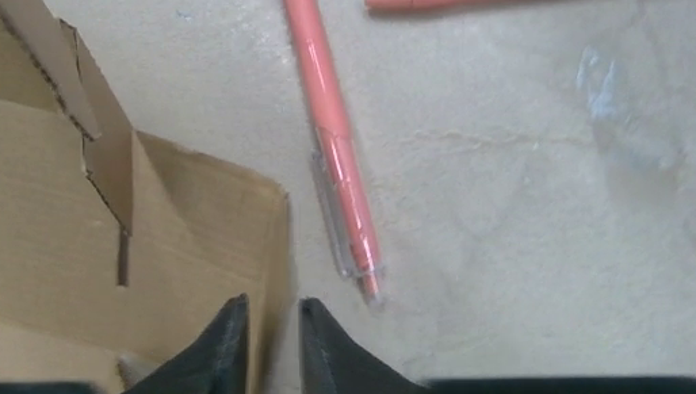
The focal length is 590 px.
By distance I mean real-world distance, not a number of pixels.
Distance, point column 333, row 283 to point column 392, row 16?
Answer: 9.8 centimeters.
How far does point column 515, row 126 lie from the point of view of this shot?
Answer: 20.9 centimeters.
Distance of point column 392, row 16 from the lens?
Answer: 21.5 centimeters.
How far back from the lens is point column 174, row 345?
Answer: 20.5 centimeters.
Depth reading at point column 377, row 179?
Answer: 21.1 centimeters.
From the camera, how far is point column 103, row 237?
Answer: 19.2 centimeters.
